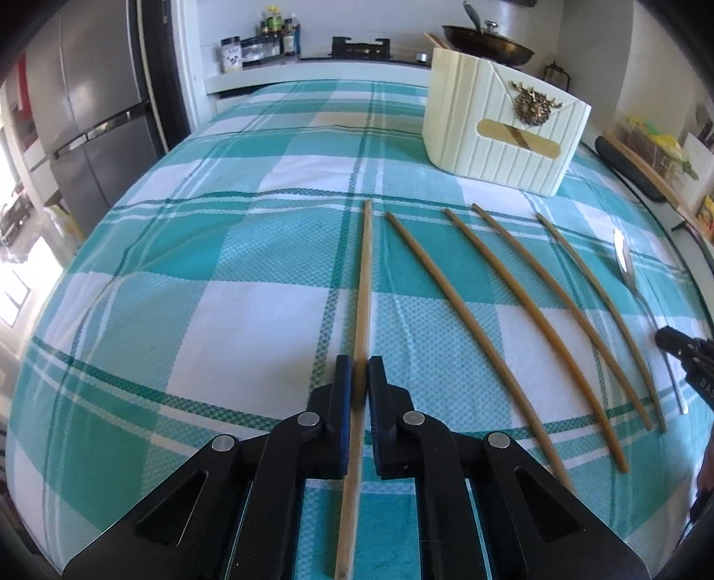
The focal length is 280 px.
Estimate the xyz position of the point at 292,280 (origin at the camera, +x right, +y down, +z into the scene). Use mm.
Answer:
(-36, -8, 156)

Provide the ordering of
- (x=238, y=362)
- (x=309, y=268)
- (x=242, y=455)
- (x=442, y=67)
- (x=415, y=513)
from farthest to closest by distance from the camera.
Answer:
1. (x=442, y=67)
2. (x=309, y=268)
3. (x=238, y=362)
4. (x=415, y=513)
5. (x=242, y=455)

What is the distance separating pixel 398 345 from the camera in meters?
0.135

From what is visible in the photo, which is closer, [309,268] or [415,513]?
[415,513]

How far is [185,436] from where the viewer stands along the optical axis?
10.0cm

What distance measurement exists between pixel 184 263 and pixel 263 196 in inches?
3.39

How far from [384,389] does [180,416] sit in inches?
3.92

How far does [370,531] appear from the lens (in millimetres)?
81

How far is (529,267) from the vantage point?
0.561 feet

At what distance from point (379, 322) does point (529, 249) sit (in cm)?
14.1

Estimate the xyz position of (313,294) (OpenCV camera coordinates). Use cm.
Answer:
(-2.2, 0.0, 15.1)

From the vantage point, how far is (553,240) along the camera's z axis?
0.631 ft

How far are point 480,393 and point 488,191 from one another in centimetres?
19.4

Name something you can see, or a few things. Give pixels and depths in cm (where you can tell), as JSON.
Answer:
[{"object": "cream utensil holder", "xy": [499, 133], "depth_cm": 19.6}, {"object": "wooden chopstick", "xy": [364, 277], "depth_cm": 15.8}, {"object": "table", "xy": [222, 277], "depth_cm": 15.6}, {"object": "fridge", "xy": [89, 111]}]

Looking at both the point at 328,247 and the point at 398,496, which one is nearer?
the point at 398,496

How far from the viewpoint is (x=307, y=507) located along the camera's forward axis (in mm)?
87

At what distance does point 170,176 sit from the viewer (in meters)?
0.241

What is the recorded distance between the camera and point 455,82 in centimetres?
17.2
